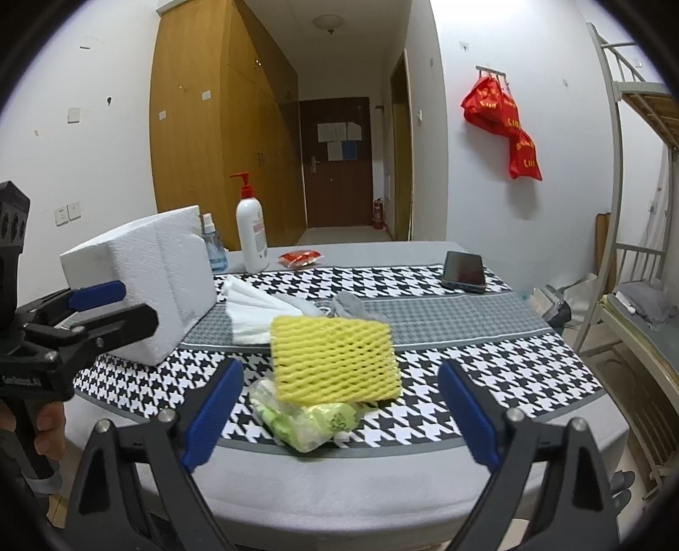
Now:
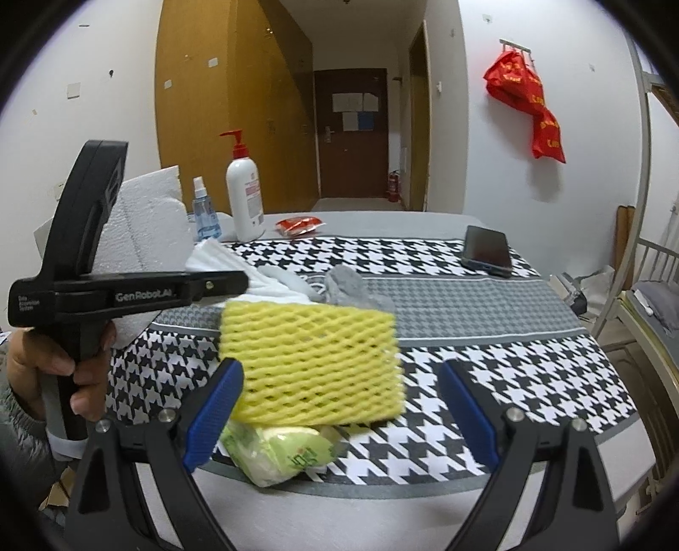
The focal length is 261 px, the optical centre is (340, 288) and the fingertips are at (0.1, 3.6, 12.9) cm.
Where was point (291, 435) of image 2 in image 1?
[327, 406]
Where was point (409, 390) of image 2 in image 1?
[405, 381]
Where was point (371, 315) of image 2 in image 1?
[374, 324]
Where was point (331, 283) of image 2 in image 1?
[338, 306]
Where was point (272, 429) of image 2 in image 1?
[311, 405]
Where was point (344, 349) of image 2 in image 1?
[357, 349]
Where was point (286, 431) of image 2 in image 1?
[322, 405]
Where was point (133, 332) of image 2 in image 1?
[165, 351]
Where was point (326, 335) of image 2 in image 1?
[345, 338]
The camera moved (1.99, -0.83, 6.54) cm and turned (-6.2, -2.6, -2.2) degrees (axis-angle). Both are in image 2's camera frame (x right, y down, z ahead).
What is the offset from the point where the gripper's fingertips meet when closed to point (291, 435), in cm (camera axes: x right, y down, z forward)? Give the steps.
Same point in image 1: (327, 406)
Lens distortion: too large to triangulate
Depth by eye ≈ 11.0 cm
Right of the camera ≈ -2.3 cm
Down from the camera ≈ 7.1 cm
From the fingertips = (right, down, depth) - fingertips = (-2.3, 7.1, 11.0) - (0.1, 3.6, 12.9) = (-2.4, 3.5, -1.9) cm
Between the fingers? no
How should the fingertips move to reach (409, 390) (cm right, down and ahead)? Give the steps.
Same point in image 1: (405, 381)
Lens distortion: small
Without the rotation = (405, 381) rotated by (6.2, 2.6, 2.2) degrees = (412, 354)
Disparity in y = 354 - 390 = -36 px
Pixels from centre = 354 - 288 = 66 px
Depth = (focal length × move down - pixels from centre × move ahead) / disparity = (261 × (-0.83) - 66 × 6.54) / (-36) = (-216.63 - 431.64) / (-36) = -648.27 / (-36) = 18.0 cm
Right of the camera ≈ 5.2 cm
Down from the camera ≈ 7.7 cm
From the fingertips = (right, down, depth) - fingertips = (5.2, 7.7, 18.0) - (0.1, 3.6, 12.9) = (5.1, 4.1, 5.1) cm
Between the fingers? no
